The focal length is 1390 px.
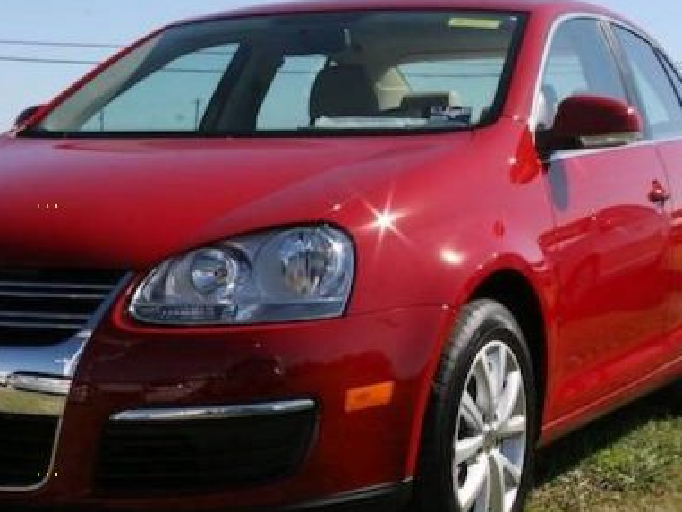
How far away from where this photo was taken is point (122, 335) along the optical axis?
3.13 metres

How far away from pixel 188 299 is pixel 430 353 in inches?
24.5

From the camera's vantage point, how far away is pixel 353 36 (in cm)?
469

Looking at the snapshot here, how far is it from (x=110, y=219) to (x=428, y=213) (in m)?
0.79

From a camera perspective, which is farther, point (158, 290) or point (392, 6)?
point (392, 6)

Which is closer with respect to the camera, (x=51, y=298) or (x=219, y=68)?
(x=51, y=298)

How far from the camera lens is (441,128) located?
4030 millimetres

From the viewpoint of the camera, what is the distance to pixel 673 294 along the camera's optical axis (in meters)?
5.08

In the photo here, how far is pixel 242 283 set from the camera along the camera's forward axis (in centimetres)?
321

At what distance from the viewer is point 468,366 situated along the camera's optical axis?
3.54 m

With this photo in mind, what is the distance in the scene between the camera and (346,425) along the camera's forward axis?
3.24 meters

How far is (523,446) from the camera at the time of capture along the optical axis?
3928mm

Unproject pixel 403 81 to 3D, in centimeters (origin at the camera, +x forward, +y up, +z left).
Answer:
(446, 55, -20)

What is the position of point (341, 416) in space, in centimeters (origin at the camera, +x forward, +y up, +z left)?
(322, -37, 0)

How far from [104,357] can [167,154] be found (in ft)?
3.07

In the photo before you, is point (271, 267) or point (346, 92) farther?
point (346, 92)

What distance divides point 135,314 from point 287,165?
2.24ft

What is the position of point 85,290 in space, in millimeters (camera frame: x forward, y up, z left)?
(3199, -81, 592)

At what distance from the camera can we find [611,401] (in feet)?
15.4

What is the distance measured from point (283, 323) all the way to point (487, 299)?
75 cm

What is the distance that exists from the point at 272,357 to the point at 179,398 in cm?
23
